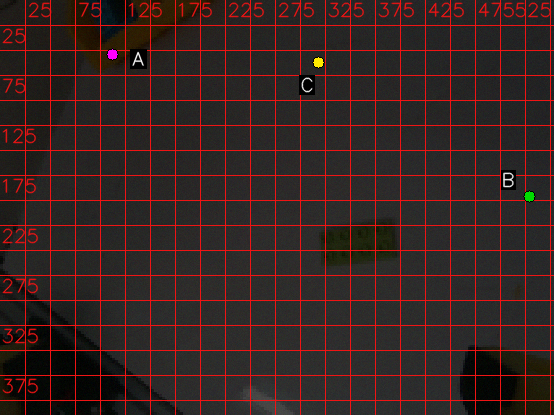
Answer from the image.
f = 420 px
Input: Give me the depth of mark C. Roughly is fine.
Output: 0.44 m
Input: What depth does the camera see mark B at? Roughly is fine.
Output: 0.32 m
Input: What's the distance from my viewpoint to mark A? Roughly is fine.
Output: 0.56 m
